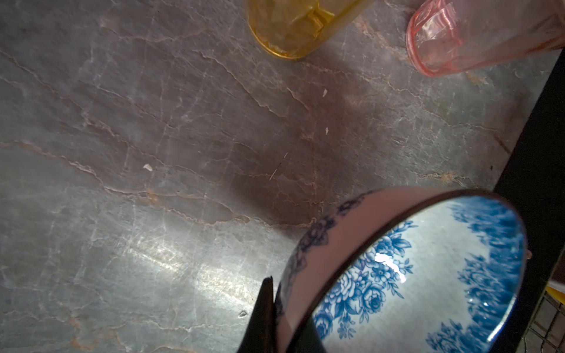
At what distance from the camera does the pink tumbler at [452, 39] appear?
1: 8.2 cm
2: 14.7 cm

2: 14.7 cm

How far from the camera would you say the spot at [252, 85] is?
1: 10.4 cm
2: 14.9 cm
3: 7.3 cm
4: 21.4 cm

2: 14.9 cm

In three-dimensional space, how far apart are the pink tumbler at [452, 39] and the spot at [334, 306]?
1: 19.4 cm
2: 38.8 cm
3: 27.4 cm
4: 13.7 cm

1: 19.4 cm

